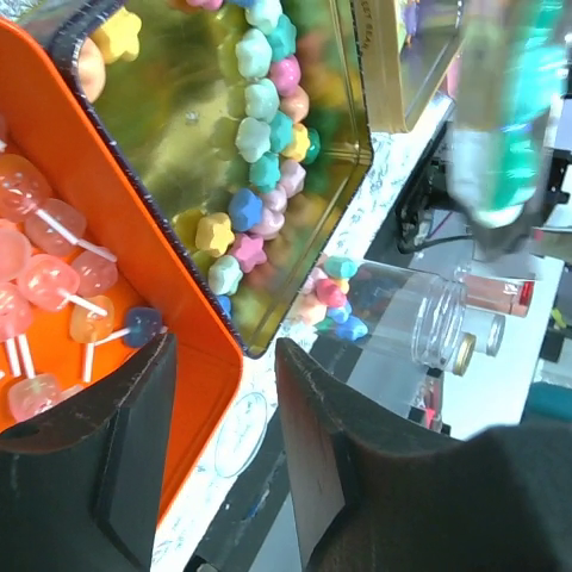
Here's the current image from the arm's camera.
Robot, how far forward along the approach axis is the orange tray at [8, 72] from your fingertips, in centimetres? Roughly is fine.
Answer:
4cm
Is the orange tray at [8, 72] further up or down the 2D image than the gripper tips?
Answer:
up
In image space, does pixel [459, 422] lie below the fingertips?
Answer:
yes
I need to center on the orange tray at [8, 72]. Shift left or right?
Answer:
left
